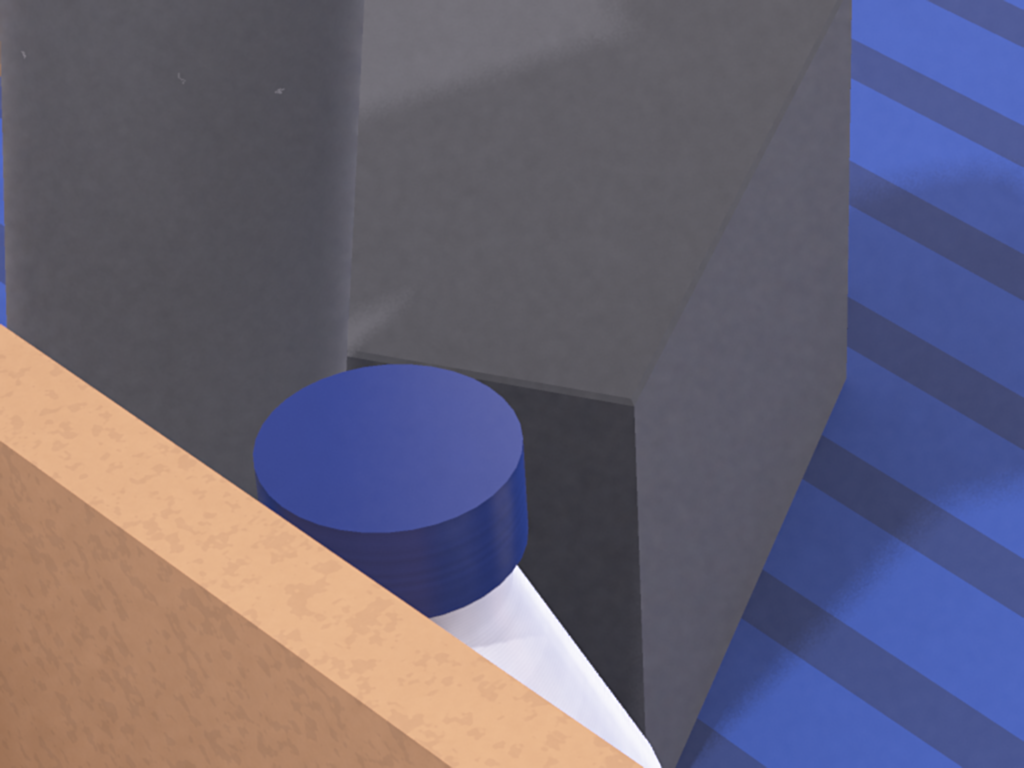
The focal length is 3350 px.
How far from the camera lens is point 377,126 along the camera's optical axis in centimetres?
59.7

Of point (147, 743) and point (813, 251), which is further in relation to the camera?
point (813, 251)

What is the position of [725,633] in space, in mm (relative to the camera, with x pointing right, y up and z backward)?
(40, -46, -619)

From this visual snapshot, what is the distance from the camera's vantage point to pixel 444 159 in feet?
1.927

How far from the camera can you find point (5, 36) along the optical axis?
41.7cm

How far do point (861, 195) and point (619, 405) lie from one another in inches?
8.76

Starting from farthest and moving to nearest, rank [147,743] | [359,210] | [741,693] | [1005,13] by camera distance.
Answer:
1. [1005,13]
2. [741,693]
3. [359,210]
4. [147,743]

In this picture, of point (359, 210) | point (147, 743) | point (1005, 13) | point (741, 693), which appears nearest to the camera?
point (147, 743)

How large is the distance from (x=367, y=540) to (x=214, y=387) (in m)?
0.076

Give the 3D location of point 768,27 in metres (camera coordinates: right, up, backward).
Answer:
(0.047, 0.066, -0.617)

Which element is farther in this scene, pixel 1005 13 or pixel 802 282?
pixel 1005 13

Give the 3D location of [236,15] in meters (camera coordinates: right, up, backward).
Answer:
(-0.033, 0.044, -0.400)

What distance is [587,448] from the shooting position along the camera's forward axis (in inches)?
21.21

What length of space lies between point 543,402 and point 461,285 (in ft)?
0.104

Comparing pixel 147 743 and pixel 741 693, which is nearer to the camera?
pixel 147 743

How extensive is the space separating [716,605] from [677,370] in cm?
7.1

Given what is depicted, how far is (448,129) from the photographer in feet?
1.952

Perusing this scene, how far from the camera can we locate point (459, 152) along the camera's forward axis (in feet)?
1.932

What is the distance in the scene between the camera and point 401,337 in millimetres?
546

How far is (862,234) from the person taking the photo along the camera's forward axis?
0.728 meters

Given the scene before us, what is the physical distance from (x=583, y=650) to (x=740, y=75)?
0.112 meters

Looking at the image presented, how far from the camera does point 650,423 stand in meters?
0.541

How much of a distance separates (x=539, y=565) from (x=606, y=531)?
0.016 m
